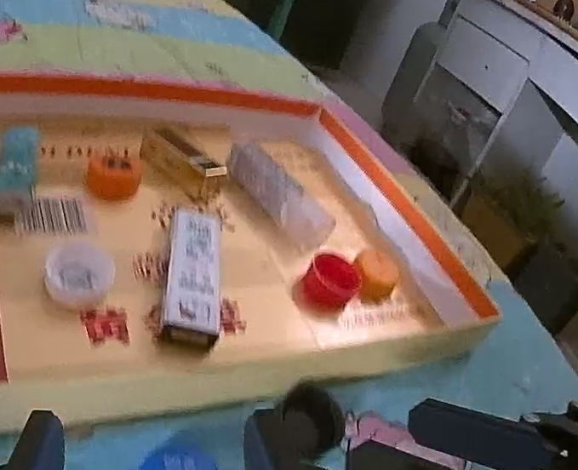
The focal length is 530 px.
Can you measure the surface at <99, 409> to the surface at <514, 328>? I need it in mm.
Best guess: 301 mm.

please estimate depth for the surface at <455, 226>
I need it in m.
Maybe 0.435 m.

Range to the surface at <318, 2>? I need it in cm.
Somewhere near 217.3 cm.

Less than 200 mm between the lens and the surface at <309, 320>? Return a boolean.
False

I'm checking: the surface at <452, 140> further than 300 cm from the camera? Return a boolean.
False

